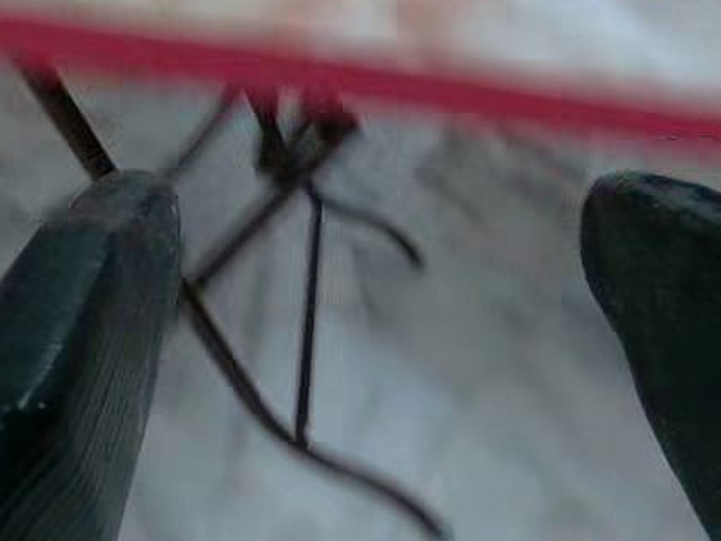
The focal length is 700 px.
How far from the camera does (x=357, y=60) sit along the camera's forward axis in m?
0.17

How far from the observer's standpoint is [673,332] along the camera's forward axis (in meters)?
0.09

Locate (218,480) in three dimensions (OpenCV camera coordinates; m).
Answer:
(-0.180, 0.264, 0.863)

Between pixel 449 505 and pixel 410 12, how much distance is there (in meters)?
0.80

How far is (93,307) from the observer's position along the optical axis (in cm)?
6.2

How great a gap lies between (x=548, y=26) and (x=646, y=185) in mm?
123

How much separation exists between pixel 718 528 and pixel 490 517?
86.4cm

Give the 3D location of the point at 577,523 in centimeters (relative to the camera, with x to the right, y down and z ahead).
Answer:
(27.0, 31.6, 90.7)

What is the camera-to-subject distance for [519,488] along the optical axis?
0.93 metres

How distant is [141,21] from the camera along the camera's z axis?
6.50 inches

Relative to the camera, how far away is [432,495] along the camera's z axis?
896mm

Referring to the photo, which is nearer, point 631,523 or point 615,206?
point 615,206

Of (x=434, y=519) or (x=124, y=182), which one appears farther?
(x=434, y=519)

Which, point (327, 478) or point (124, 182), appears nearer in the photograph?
point (124, 182)

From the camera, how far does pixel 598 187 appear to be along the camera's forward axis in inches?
3.94

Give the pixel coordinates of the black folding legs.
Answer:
[288, 283]

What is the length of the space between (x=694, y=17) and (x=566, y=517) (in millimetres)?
805

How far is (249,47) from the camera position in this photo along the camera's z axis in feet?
0.55
